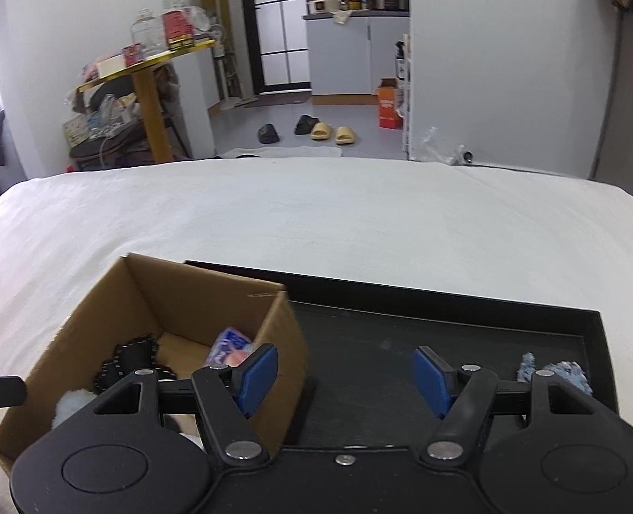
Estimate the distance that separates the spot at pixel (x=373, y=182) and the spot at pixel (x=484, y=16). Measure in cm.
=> About 113 centimetres.
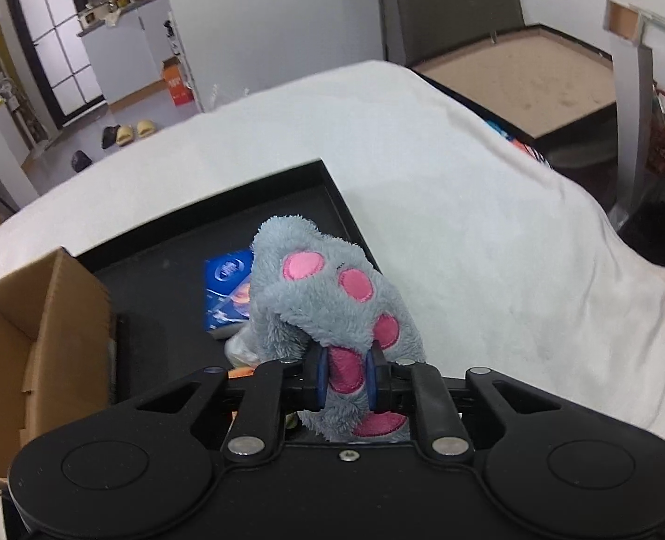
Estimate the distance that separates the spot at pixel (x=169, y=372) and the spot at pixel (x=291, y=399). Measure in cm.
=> About 21 centimetres.
